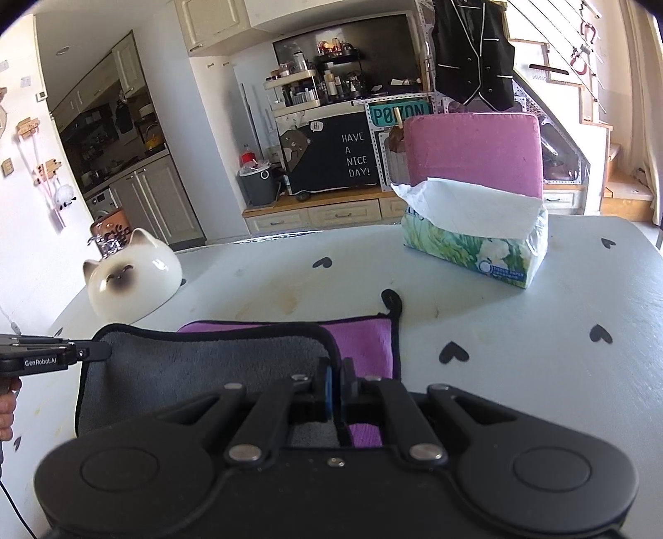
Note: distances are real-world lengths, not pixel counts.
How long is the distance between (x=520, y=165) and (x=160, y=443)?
5.769 feet

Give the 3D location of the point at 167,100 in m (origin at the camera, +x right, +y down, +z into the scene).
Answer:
(-1.197, -1.307, 1.620)

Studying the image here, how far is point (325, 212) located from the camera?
6.578 feet

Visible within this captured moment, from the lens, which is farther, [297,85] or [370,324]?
[297,85]

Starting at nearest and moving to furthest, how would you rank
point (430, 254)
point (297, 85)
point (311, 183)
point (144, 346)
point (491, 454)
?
point (491, 454), point (144, 346), point (430, 254), point (297, 85), point (311, 183)

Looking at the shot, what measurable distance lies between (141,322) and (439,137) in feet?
4.818

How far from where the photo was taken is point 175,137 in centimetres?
180.1

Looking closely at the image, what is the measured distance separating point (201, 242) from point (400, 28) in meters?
2.266

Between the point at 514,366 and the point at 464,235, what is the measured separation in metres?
0.147

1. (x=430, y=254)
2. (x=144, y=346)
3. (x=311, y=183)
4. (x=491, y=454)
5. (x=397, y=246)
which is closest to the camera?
(x=491, y=454)

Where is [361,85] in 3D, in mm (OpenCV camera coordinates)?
(139, -1229, 1583)

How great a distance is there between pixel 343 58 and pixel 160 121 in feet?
4.445

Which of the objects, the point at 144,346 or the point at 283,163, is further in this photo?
the point at 283,163

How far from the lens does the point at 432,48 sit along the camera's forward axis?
1.209m

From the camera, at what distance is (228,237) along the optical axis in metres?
2.305

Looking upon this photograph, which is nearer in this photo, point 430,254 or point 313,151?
point 430,254

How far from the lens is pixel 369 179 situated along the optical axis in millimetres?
1875

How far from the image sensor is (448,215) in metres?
0.311

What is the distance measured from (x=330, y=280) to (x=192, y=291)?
22.5 centimetres

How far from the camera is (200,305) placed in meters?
0.408

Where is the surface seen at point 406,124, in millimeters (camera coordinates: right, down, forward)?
(348, -832, 1385)

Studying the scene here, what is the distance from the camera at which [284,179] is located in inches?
84.74

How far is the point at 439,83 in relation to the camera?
52.23 inches
